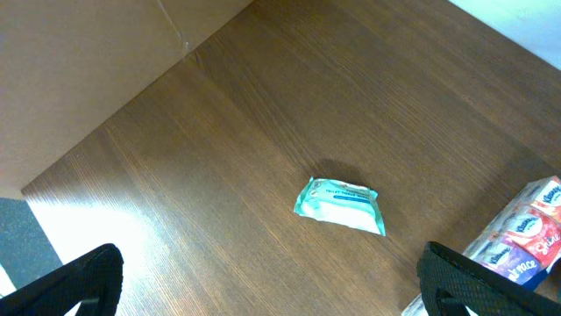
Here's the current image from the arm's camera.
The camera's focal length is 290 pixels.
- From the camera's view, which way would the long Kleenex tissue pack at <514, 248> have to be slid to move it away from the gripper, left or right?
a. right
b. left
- a
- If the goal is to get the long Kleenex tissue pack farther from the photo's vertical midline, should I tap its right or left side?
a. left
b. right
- a
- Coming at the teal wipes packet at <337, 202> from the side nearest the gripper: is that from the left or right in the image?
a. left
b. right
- a
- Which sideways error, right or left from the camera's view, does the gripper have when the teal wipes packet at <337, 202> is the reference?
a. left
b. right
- a
